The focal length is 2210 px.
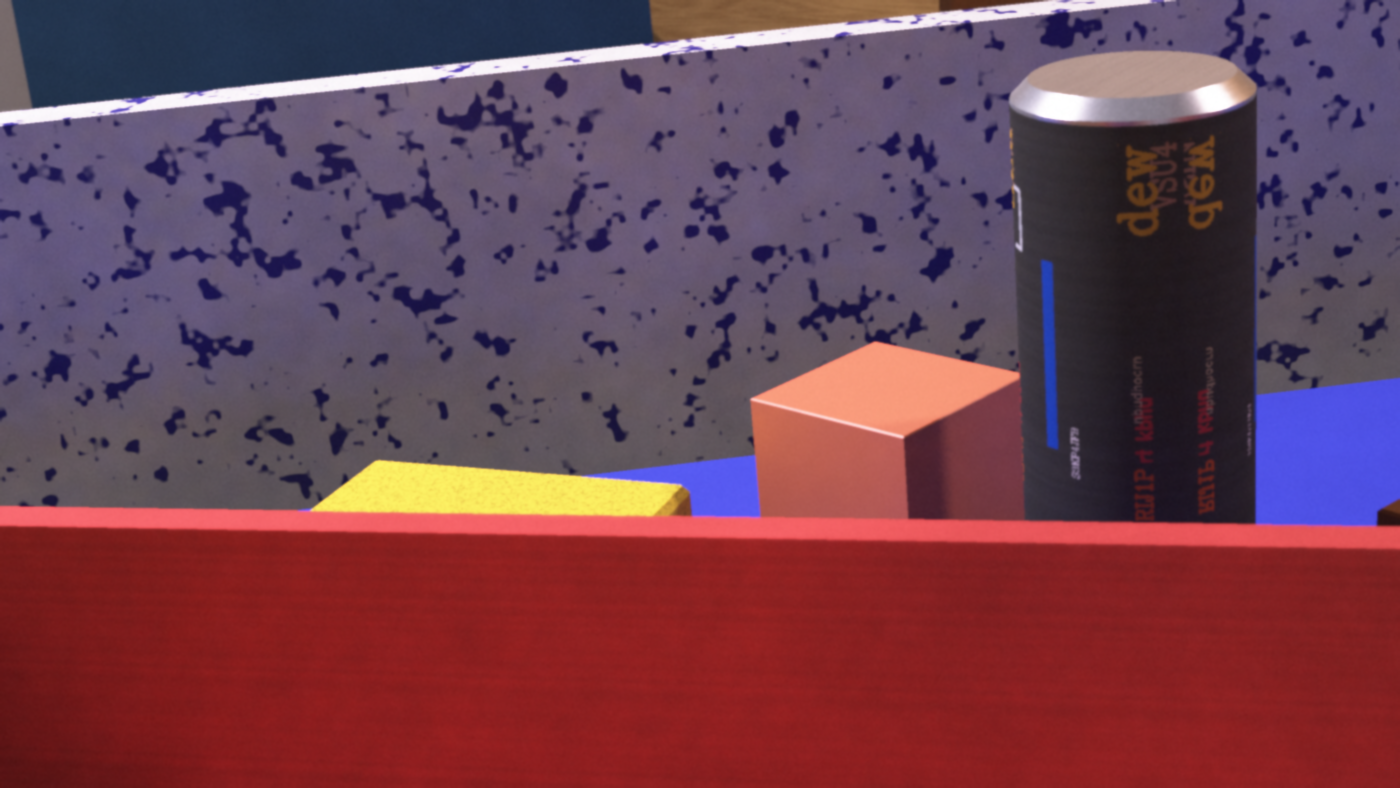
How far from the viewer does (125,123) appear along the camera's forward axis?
67.8cm

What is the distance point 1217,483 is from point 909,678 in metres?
0.111

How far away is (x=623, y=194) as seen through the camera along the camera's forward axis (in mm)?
702

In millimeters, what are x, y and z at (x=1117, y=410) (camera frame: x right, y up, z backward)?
(91, -4, -481)

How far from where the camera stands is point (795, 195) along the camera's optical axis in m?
0.708

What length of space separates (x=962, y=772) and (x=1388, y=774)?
0.254 feet

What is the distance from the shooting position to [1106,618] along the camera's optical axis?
0.401 m

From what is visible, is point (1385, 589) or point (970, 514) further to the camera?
point (970, 514)

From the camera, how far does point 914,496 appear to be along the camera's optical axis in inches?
20.80

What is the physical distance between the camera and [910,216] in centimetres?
71.5

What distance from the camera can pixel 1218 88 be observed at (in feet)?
1.521

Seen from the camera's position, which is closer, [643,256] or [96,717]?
[96,717]

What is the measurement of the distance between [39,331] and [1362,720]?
1.482ft

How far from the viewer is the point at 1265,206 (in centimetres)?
72.7

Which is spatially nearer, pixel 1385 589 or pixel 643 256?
pixel 1385 589

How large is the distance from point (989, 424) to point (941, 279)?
18.4 centimetres

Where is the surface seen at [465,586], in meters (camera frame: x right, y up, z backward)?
(-0.046, -0.037, -0.429)

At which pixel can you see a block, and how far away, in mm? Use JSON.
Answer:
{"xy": [891, 440], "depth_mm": 524}
